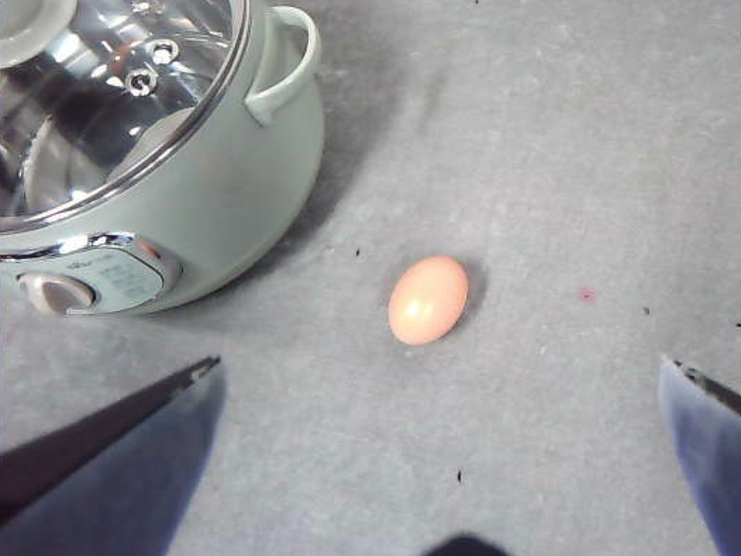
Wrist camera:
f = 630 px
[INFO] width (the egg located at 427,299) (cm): 4.8
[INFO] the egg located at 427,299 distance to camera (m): 0.376
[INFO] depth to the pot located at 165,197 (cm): 34.4
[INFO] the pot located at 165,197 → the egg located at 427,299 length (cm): 15.4
